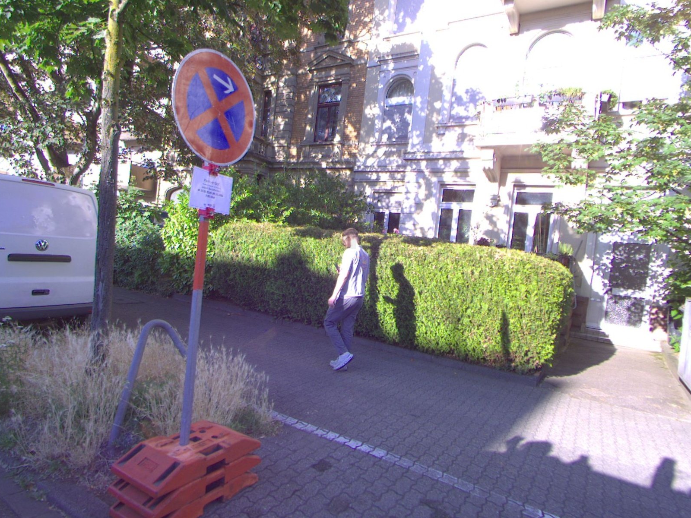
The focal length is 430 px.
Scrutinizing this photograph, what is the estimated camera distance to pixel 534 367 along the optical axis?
583 centimetres

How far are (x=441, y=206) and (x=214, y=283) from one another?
23.7 ft

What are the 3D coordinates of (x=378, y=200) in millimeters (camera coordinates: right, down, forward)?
(1099, -1864, 14260)

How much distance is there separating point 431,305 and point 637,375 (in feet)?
13.2

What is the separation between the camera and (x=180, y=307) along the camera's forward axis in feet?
29.4

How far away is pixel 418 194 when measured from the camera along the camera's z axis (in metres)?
13.2

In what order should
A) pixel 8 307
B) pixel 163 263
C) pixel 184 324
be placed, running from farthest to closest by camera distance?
pixel 163 263 → pixel 184 324 → pixel 8 307

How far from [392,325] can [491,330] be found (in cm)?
152

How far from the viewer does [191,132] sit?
2208 millimetres

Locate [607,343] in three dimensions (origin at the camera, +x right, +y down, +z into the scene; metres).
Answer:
(6.24, 1.94, 10.07)

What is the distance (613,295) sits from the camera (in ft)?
34.7

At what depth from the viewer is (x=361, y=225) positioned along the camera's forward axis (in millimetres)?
13745

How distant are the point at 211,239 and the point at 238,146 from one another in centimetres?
686

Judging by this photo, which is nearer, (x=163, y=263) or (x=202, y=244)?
(x=202, y=244)

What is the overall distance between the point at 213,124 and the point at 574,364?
7619 millimetres

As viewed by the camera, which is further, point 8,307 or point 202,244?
point 202,244

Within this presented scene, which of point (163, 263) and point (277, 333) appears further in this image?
point (163, 263)

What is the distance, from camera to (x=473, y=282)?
19.3 ft

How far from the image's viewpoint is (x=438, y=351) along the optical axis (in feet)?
21.2

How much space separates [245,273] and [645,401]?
6610mm

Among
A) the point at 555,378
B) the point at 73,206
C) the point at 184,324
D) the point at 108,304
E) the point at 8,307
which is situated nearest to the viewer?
the point at 108,304

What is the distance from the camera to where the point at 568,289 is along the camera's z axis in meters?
6.12

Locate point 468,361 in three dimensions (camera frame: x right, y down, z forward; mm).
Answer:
(1809, 1444, 6219)
